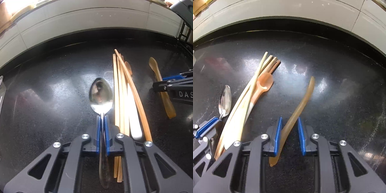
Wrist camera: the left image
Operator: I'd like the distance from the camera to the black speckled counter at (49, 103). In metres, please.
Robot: 0.150
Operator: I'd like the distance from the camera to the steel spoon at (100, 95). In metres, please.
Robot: 0.136
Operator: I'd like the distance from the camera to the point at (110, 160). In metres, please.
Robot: 0.097
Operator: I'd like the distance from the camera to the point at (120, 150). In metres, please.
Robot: 0.064
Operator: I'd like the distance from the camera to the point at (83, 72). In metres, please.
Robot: 0.181
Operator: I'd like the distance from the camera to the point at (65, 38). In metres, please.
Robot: 0.233
